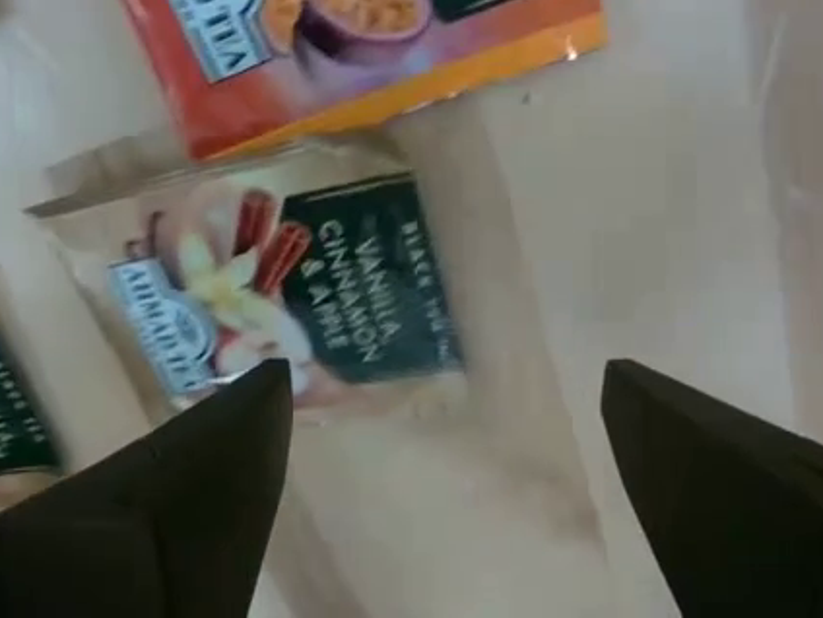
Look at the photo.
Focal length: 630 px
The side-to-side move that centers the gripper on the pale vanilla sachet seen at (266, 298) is 3.6 cm to the left.
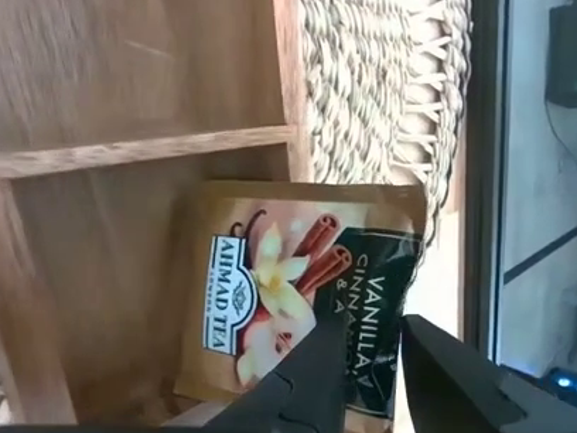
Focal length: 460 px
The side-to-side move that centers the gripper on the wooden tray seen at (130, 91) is 6.7 cm to the left.
